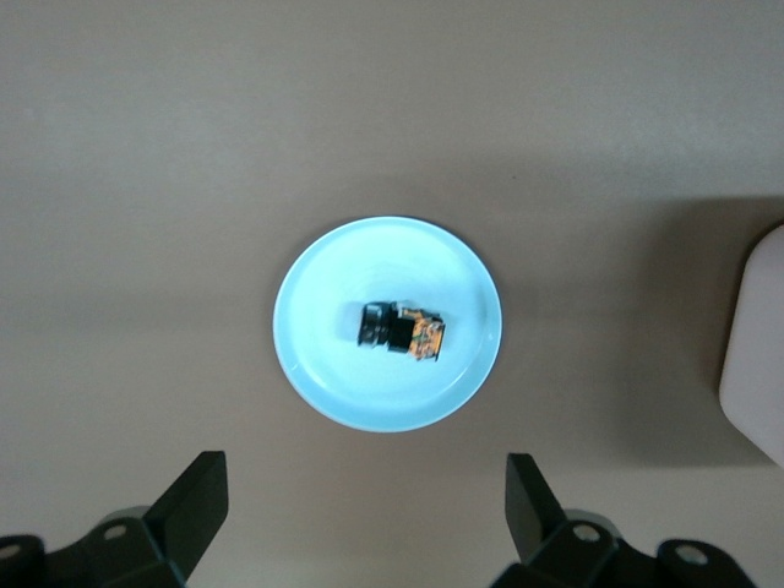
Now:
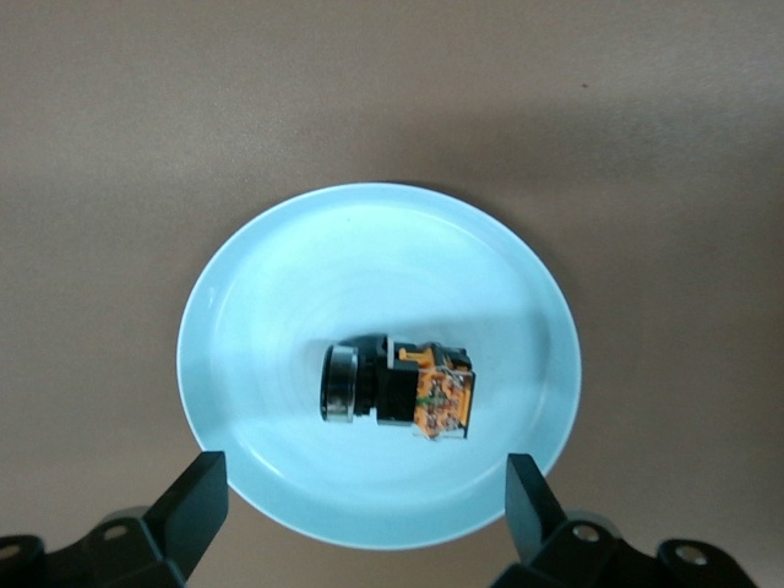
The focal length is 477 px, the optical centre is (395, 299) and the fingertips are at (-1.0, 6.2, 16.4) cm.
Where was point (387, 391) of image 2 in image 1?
[397, 331]
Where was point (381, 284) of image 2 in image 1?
[395, 272]
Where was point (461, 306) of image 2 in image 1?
[439, 288]
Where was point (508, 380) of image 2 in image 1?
[462, 332]
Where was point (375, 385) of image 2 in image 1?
[390, 326]
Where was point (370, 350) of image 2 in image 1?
[388, 308]
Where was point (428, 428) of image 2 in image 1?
[416, 354]
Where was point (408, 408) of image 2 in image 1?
[407, 341]
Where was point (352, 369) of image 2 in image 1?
[378, 318]
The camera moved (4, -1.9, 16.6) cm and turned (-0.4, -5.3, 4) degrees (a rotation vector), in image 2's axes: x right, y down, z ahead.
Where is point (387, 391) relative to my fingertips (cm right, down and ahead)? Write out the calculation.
Same point in image 1: (397, 331)
Lens distortion: small
Without the rotation = (397, 331) rotated by (0.4, 5.3, -4) degrees = (443, 326)
Parallax in y = 326 − 391 = -65 px
Pixels from centre = 326 − 299 = 27 px
Depth = (focal length × move down − pixels from centre × move ahead) / parallax = (477 × (-1.9) − 27 × 16.6) / (-65) = (-906.3 − 448.2) / (-65) = -1354.5 / (-65) = 20.8 cm
Right of the camera = (x − centre x) × depth / focal length = (387 − 395) × 20.8 / 477 = -0.3 cm
Down from the camera = (y − centre y) × depth / focal length = (391 − 299) × 20.8 / 477 = 4.0 cm
From the fingertips = (right, down, depth) − fingertips = (-0.3, 4.0, 20.8) − (-1.0, 6.2, 16.4) = (0.7, -2.2, 4.4) cm
Would closing now pinch that exact spot? no
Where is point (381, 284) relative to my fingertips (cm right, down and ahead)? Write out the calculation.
Same point in image 1: (395, 272)
Lens distortion: small
Without the rotation = (395, 272) rotated by (0.4, 5.3, -4) degrees = (437, 267)
Parallax in x = 437 − 381 = 56 px
Pixels from centre = 437 − 395 = 42 px
Depth = (focal length × move right − pixels from centre × move ahead) / parallax = (477 × 4 − 42 × 16.6) / 56 = (1908 − 697.2) / 56 = 1210.8 / 56 = 21.6 cm
Right of the camera = (x − centre x) × depth / focal length = (381 − 395) × 21.6 / 477 = -0.6 cm
Down from the camera = (y − centre y) × depth / focal length = (284 − 299) × 21.6 / 477 = -0.7 cm
From the fingertips = (right, down, depth) − fingertips = (-0.6, -0.7, 21.6) − (-1.0, 6.2, 16.4) = (0.4, -6.9, 5.2) cm
Would closing now pinch that exact spot? no
